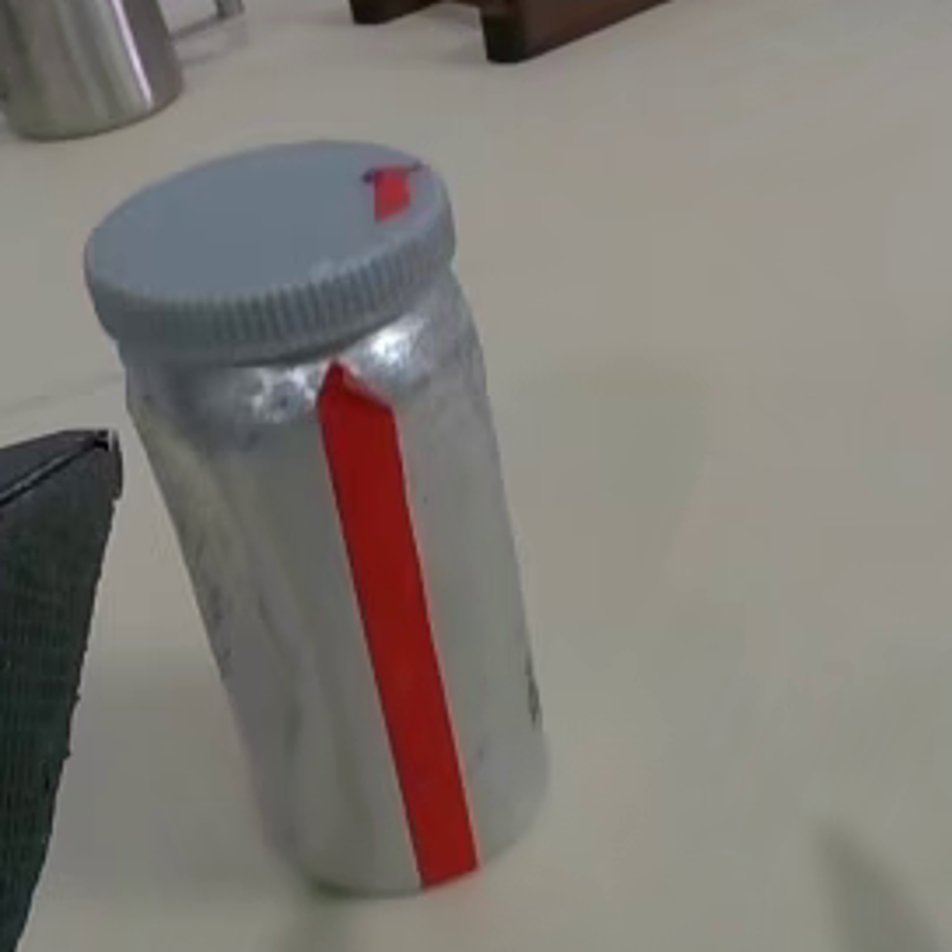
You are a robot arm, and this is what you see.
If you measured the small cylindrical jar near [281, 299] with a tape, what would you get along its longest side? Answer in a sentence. The longest visible dimension of the small cylindrical jar near [281, 299] is 10.8 centimeters.
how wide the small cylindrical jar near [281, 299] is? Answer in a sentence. Edge to edge, the small cylindrical jar near [281, 299] spans 4.3 centimeters.
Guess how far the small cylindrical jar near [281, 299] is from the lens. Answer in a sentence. In camera coordinates, the small cylindrical jar near [281, 299] has a depth of 16.1 centimeters.
